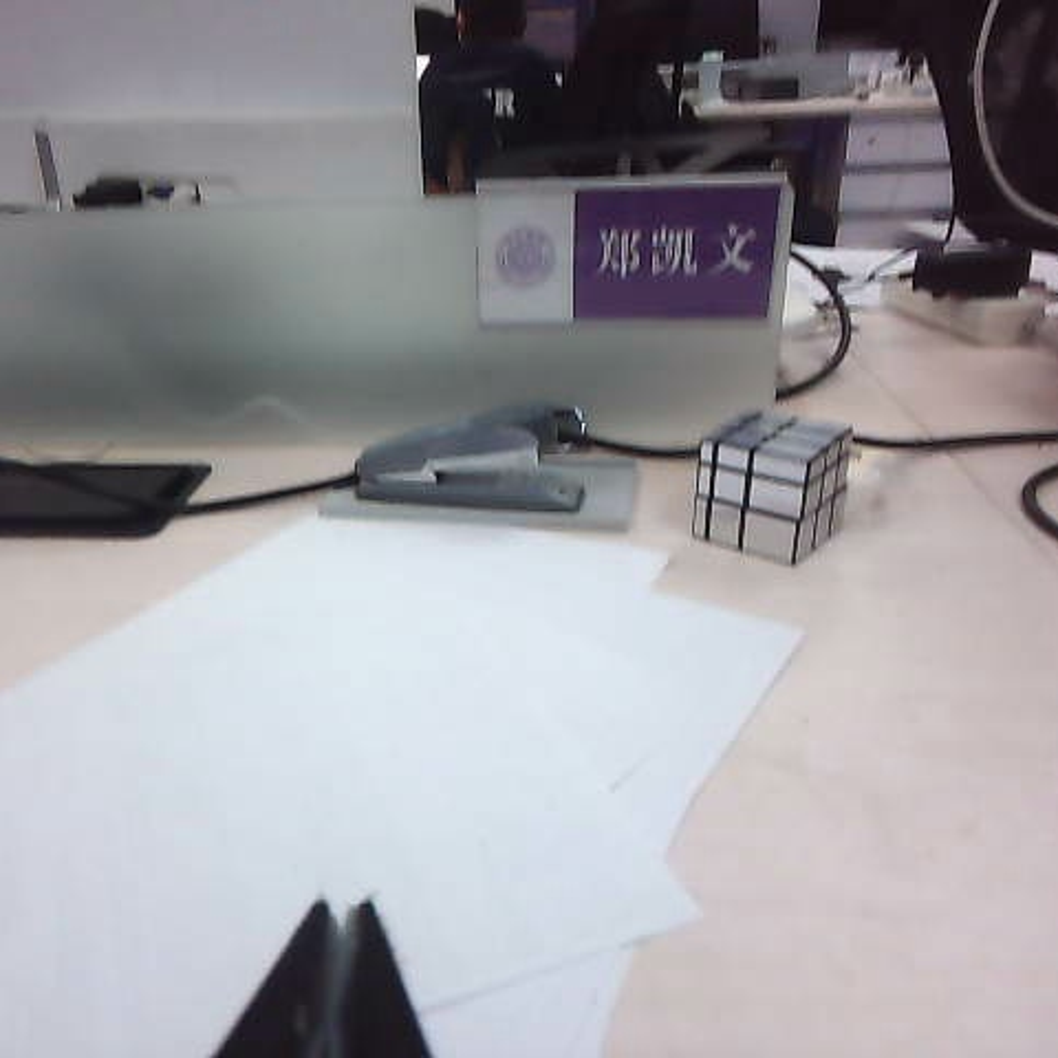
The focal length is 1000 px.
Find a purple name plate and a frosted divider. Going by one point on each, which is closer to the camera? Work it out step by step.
Purple name plate: at (633, 252), depth ~ 60.5 cm
Frosted divider: at (157, 307), depth ~ 67.4 cm
Depths: 60.5 < 67.4
Answer: purple name plate
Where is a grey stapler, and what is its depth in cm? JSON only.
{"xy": [477, 463], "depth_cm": 57.3}
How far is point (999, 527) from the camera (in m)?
0.53
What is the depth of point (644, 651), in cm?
43.6
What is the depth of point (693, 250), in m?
0.60
